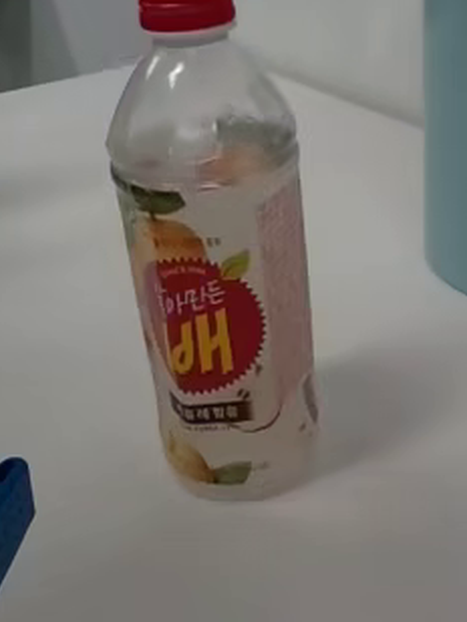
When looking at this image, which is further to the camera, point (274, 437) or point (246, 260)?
point (274, 437)

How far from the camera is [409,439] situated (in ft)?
1.150

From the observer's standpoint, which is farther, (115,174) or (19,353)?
(19,353)

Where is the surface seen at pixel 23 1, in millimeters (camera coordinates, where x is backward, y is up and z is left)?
(-1677, 657, 444)

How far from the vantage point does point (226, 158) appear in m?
0.258

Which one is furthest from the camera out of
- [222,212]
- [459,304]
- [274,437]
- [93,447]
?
[459,304]

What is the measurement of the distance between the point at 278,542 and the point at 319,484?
34 millimetres

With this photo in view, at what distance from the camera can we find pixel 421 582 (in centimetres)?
28.7

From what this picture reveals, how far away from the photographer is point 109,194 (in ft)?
2.035

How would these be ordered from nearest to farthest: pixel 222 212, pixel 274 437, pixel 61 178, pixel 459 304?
pixel 222 212 → pixel 274 437 → pixel 459 304 → pixel 61 178

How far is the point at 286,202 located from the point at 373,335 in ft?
0.531

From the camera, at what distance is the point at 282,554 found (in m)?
0.306

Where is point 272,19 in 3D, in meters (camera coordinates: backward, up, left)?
(-0.844, 0.319, -0.042)

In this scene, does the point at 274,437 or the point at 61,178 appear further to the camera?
the point at 61,178

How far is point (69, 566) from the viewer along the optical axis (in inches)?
12.45

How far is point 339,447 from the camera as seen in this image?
1.153 ft

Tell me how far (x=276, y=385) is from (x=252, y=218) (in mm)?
72

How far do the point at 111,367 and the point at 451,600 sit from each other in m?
0.214

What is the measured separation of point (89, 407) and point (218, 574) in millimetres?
125

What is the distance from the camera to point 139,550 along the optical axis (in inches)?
12.52

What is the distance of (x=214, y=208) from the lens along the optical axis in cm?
26.3

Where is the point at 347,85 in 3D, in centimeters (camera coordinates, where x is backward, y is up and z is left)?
(-76.7, 22.4, -11.2)

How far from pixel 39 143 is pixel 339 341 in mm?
429
